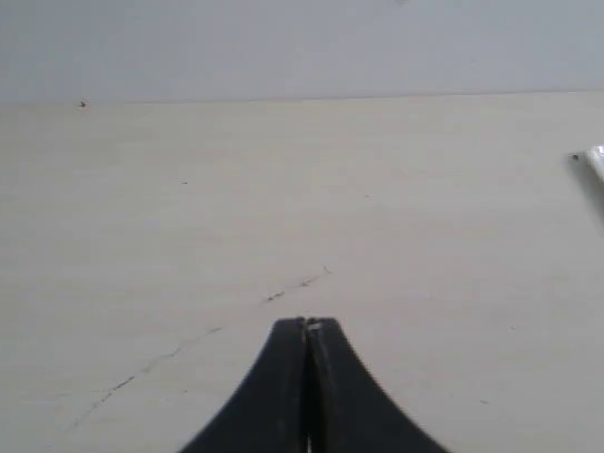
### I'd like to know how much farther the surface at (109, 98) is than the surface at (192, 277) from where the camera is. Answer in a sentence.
Measured from the camera, the surface at (109, 98) sits behind the surface at (192, 277) by 26.2 cm.

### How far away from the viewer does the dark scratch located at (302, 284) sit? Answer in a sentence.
The depth of the dark scratch located at (302, 284) is 39.7 cm.

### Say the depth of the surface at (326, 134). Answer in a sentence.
The surface at (326, 134) is at a depth of 59.7 cm.

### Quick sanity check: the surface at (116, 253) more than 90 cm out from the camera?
No

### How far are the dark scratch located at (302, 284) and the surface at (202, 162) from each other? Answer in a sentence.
The dark scratch located at (302, 284) and the surface at (202, 162) sit about 21.0 cm from each other.

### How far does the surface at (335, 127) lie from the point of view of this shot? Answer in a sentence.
The distance between the camera and the surface at (335, 127) comes out to 61.3 cm.

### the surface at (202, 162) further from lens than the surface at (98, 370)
Yes

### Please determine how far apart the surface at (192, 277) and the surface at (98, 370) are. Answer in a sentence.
Measured point to point, the surface at (192, 277) and the surface at (98, 370) are 9.5 cm apart.

